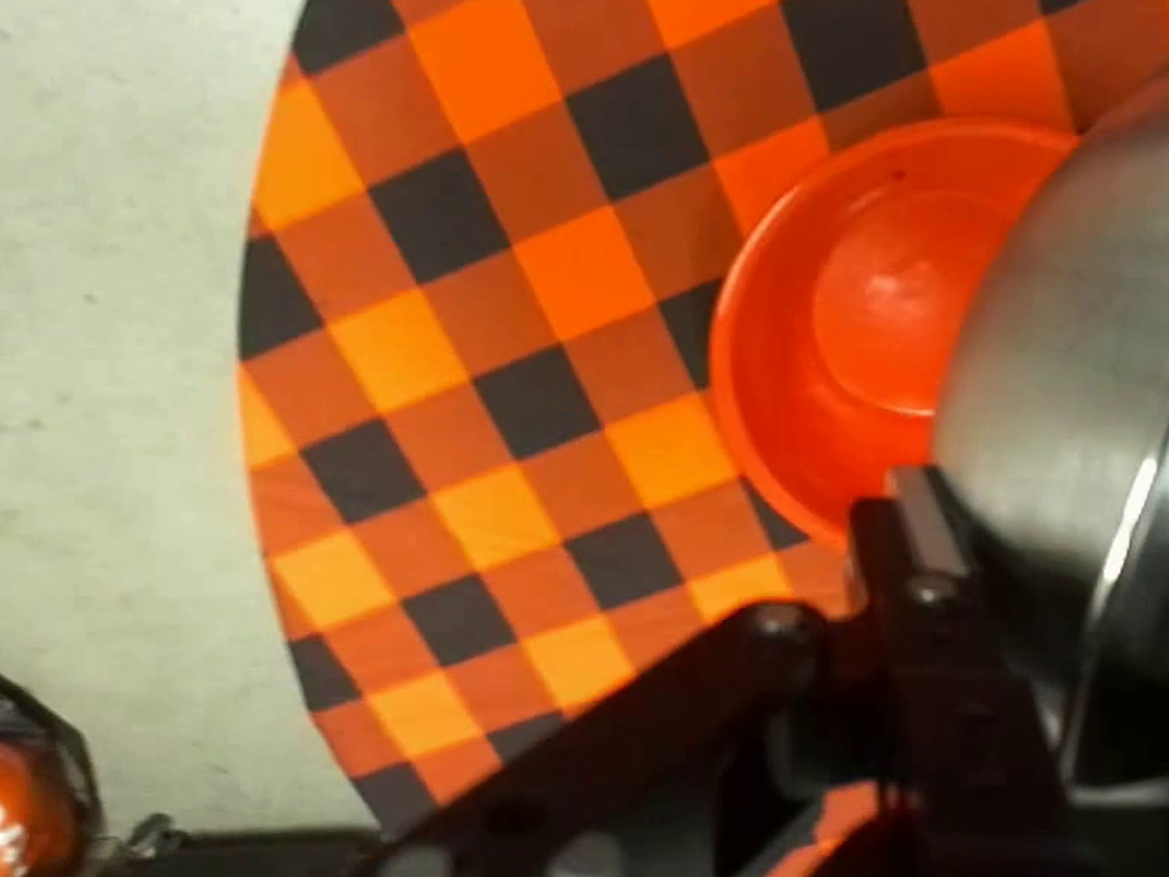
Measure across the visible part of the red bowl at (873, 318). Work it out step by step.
Real size ≈ 14.0 cm
Opposite edges: (765, 495), (943, 120)
Size in the image = √((943 - 765)² + (495 - 120)²) = 415 px
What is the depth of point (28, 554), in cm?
145.8
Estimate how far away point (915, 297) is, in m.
0.405
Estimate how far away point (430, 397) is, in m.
0.438
